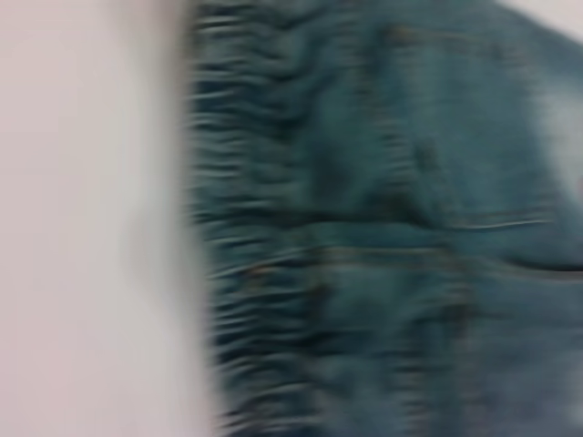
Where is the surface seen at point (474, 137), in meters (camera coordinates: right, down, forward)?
(0.112, -0.050, 0.333)

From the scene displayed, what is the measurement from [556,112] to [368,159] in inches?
7.48

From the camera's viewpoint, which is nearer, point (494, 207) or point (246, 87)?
point (246, 87)

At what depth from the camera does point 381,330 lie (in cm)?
25.8

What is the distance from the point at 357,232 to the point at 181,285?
9.0cm

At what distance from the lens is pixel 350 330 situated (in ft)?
0.820

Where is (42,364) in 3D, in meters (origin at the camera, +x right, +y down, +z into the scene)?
(-0.082, 0.049, 0.190)

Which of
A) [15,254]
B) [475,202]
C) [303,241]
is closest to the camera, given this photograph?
[15,254]

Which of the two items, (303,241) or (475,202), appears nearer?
(303,241)

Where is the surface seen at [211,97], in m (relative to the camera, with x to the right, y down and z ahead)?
(-0.031, -0.052, 0.235)

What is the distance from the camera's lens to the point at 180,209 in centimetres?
22.8

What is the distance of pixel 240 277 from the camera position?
0.229 meters

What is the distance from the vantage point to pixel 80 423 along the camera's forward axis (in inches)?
7.59

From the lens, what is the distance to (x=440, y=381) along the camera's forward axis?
27.4 centimetres

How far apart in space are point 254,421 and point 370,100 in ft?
0.532

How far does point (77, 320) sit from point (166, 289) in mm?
34

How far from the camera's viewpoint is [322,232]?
255 millimetres

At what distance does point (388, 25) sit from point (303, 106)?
3.36 inches

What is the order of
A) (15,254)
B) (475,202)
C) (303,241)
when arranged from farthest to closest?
(475,202), (303,241), (15,254)

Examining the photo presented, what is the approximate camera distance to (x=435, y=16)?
0.329 metres

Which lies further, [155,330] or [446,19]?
[446,19]

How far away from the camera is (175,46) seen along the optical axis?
24.2cm

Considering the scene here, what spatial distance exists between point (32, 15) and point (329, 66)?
0.131 meters
